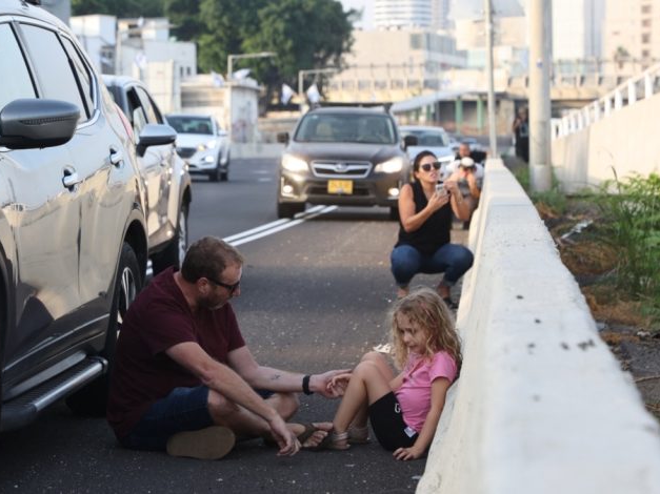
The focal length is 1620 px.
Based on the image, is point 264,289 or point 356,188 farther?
point 356,188

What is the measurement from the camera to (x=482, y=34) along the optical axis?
165 ft

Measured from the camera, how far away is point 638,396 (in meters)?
2.79

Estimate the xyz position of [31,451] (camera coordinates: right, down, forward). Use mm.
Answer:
(-1221, 836, 6579)

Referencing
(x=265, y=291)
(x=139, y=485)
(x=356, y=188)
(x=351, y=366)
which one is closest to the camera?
(x=139, y=485)

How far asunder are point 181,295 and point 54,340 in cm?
57

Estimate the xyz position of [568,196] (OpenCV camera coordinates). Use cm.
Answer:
(337, -72, 2285)

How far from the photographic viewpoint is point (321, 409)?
7.63 metres

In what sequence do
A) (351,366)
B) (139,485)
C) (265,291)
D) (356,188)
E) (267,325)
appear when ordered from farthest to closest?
(356,188) → (265,291) → (267,325) → (351,366) → (139,485)

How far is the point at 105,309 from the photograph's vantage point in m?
7.11

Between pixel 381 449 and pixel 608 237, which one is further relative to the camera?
pixel 608 237

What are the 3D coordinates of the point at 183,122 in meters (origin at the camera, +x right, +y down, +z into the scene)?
(-3.77, -3.21, 41.59)

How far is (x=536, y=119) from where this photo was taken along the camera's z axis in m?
24.7

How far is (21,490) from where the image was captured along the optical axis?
229 inches

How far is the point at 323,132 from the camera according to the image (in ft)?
80.9

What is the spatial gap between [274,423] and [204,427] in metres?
0.28

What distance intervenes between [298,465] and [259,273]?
27.2ft

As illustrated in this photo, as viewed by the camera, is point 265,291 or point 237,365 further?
point 265,291

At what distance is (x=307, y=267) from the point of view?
1534cm

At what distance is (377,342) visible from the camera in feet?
32.4

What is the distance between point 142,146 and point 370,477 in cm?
447

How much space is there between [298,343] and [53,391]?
382cm

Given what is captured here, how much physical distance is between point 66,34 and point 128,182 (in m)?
0.77
